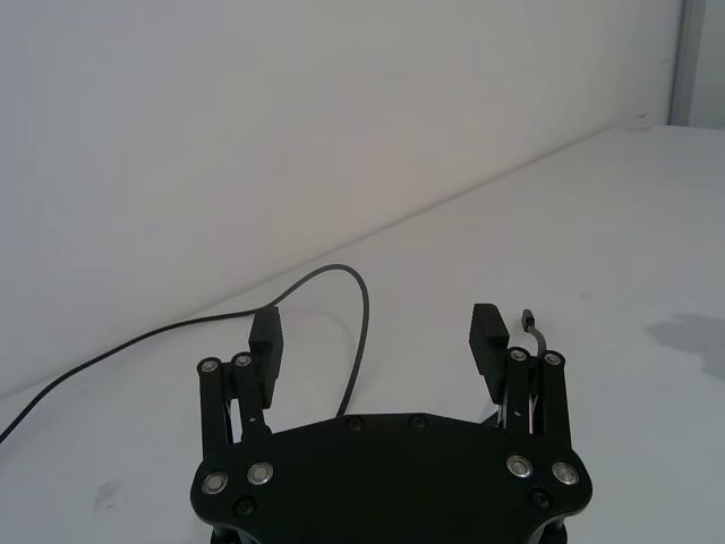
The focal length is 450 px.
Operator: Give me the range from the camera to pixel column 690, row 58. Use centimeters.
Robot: 64.3 centimeters.
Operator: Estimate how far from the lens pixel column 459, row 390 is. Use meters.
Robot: 0.314 meters.
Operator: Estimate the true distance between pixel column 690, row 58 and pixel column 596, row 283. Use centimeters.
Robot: 50.7 centimeters.
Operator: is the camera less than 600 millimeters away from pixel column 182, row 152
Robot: Yes.
